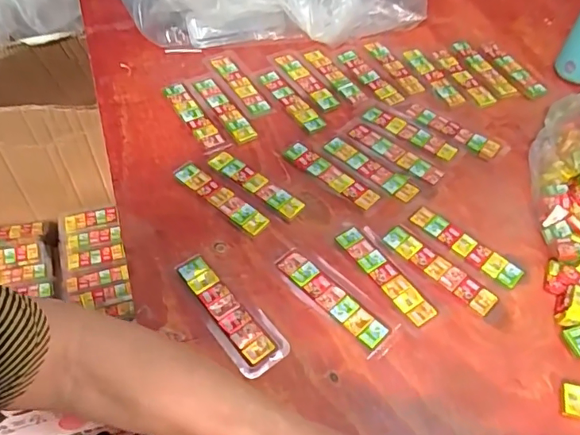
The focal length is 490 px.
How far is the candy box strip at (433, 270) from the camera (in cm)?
47.0
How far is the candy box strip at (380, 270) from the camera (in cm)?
46.4
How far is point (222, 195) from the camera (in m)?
0.508
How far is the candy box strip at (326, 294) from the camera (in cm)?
44.9
